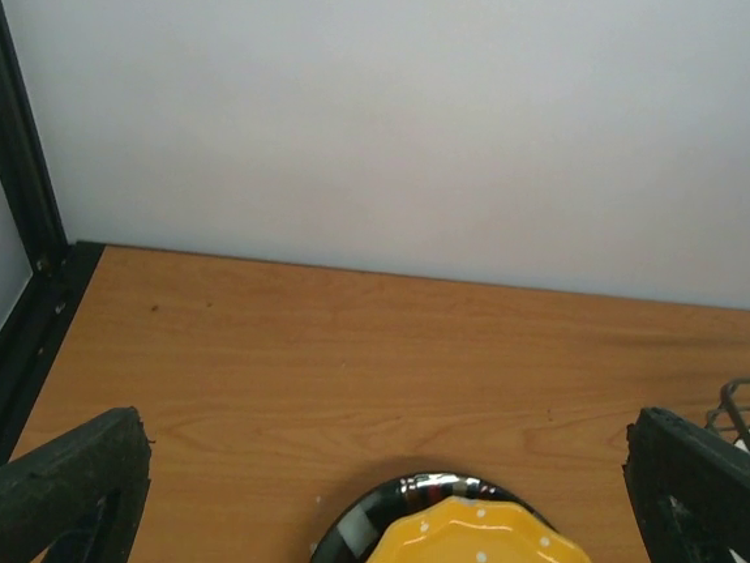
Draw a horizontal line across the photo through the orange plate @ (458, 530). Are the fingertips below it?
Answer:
no
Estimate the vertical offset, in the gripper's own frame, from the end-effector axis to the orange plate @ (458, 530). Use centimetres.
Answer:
27 down
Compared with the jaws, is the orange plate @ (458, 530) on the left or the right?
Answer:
right
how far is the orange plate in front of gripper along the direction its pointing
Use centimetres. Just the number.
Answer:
18
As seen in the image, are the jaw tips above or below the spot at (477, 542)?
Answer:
above
